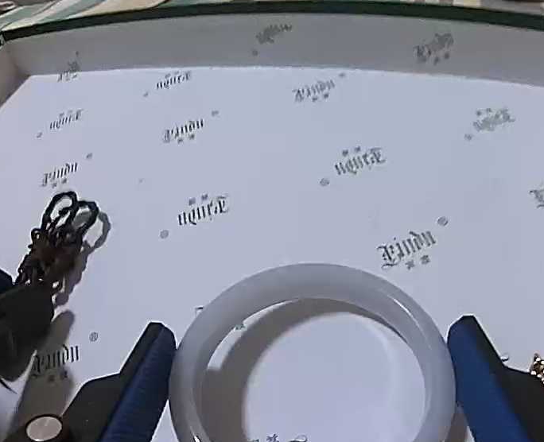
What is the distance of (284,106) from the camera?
0.20 metres

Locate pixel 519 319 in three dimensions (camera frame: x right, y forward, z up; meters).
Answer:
(0.071, 0.127, -0.029)

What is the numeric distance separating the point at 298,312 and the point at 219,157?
0.08 meters

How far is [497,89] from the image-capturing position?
0.19 meters

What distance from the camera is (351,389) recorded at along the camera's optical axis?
12.5cm

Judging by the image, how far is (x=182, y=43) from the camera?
0.752 feet

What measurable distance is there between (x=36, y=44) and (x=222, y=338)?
0.22m

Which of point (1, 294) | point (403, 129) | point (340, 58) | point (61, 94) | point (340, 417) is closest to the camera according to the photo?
point (340, 417)

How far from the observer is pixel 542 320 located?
125 mm

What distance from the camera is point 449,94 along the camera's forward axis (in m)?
0.19

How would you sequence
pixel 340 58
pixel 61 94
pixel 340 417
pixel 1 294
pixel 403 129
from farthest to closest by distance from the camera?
1. pixel 61 94
2. pixel 340 58
3. pixel 403 129
4. pixel 1 294
5. pixel 340 417

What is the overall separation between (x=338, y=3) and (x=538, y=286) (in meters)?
0.14

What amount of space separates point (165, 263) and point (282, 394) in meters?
0.06

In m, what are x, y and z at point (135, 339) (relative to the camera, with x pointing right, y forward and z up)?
(-0.043, 0.146, -0.037)

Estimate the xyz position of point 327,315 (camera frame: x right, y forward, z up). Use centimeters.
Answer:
(1.6, 14.0, -2.8)

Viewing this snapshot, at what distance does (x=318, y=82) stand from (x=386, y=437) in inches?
6.03

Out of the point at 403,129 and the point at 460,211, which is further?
the point at 403,129

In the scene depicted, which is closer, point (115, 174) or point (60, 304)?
point (60, 304)

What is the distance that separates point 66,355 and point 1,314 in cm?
2.5

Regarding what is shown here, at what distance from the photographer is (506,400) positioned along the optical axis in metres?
0.08

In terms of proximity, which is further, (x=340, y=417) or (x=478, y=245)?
(x=478, y=245)

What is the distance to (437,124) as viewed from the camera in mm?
183

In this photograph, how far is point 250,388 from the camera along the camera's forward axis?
12.9 cm
